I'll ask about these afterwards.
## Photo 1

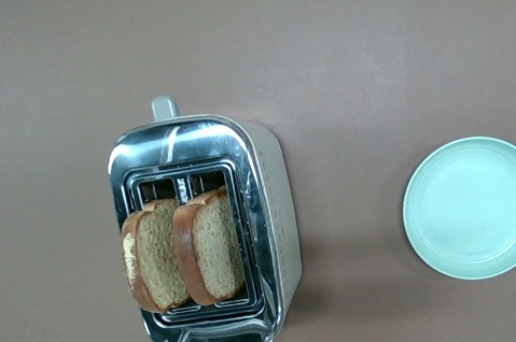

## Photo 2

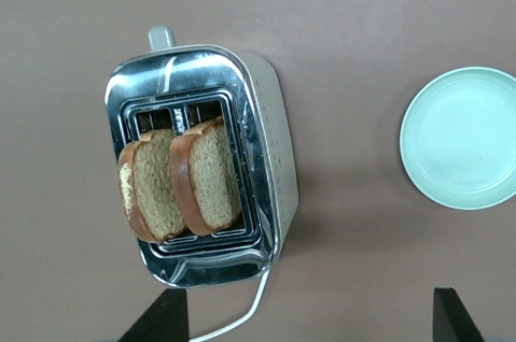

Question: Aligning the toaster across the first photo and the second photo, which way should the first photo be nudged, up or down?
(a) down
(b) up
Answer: b

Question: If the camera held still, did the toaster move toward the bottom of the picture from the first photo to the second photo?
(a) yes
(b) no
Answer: b

